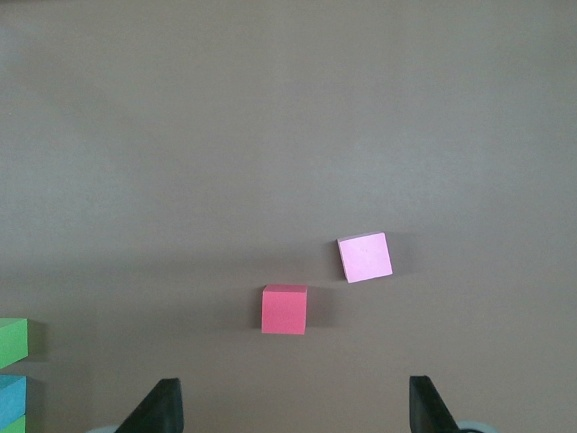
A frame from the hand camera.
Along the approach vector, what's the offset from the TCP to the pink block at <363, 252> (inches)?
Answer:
about 14.5 in
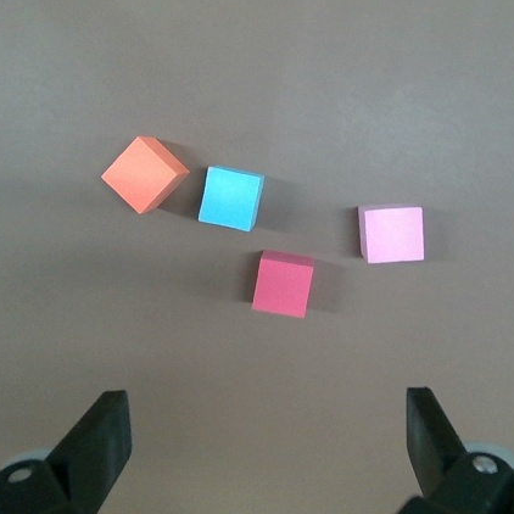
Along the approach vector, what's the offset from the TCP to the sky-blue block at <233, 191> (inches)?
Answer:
about 14.2 in
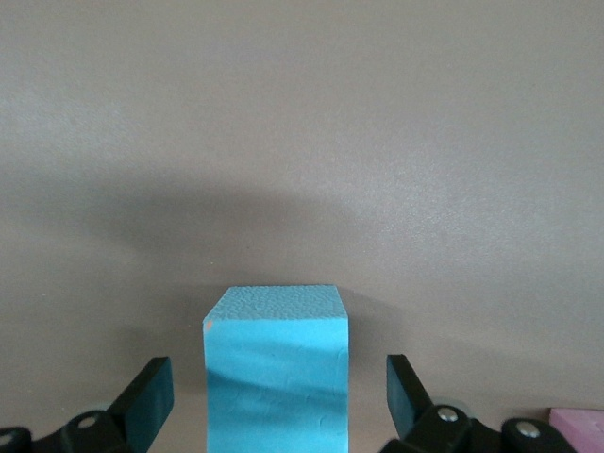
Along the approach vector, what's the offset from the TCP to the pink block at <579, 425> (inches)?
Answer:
about 0.9 in
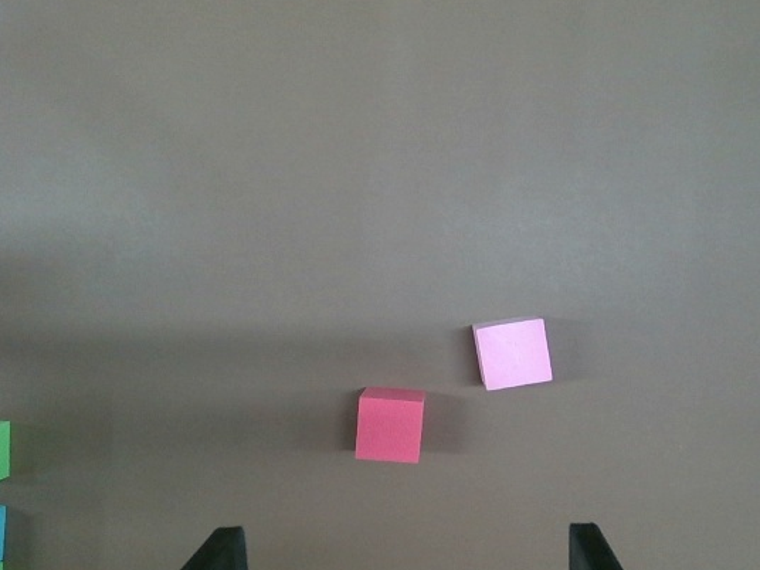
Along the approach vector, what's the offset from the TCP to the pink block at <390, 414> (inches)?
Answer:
about 13.6 in
